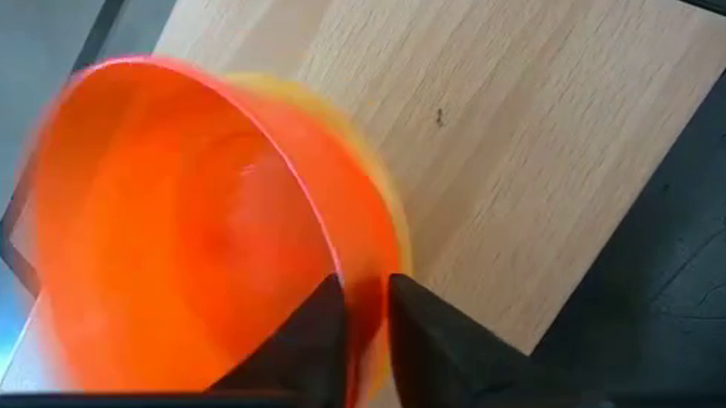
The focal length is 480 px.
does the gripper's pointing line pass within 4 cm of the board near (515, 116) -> nope
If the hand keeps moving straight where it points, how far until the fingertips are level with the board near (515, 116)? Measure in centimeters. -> 6.2 cm or so.
